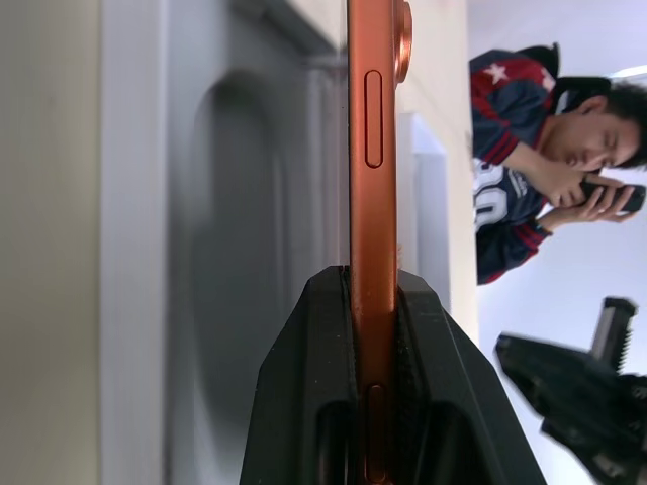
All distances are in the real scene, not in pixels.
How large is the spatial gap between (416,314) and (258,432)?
0.032 metres

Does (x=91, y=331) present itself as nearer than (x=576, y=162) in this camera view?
Yes

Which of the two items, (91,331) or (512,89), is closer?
(91,331)

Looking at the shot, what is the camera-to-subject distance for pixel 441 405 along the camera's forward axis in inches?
2.24

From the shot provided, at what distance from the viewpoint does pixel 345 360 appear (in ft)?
0.201

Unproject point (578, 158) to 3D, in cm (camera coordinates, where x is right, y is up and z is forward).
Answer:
(58.2, 19.7, 90.1)

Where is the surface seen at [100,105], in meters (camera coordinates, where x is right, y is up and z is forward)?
(-0.050, 0.031, 0.089)

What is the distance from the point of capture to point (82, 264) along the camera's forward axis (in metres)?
0.086

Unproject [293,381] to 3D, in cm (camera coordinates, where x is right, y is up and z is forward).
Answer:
(-0.5, -2.1, 6.2)

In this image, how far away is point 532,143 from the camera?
0.931m

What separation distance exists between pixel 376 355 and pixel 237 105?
9.0 centimetres

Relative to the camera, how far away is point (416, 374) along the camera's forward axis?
6.0cm

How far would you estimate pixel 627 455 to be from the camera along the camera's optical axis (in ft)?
0.555

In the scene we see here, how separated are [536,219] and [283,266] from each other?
0.957m

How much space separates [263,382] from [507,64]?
1053mm

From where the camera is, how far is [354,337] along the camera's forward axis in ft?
0.234

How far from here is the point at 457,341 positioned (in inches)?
2.66

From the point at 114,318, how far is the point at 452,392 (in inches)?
2.90

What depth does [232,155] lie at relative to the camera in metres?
0.122

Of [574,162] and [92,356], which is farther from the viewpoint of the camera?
[574,162]
